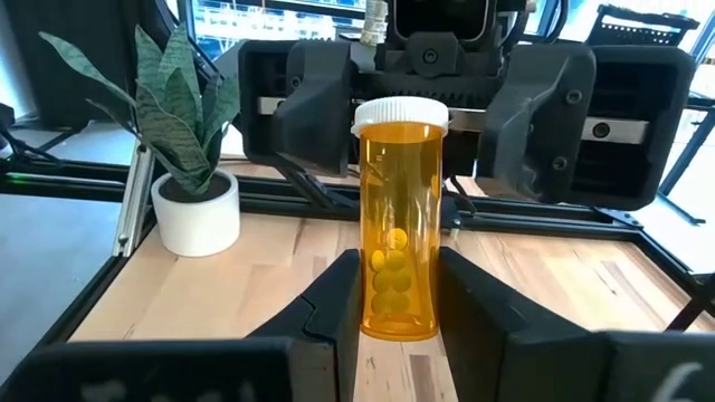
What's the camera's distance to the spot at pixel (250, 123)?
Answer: 17.8 centimetres.
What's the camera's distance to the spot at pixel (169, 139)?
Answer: 34.7 centimetres.
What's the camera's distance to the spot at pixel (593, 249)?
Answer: 55.7 centimetres.
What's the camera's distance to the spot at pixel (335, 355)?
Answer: 6.2 centimetres.
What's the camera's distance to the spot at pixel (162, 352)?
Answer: 3.5 centimetres.
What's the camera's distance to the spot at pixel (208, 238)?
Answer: 42.9 centimetres.
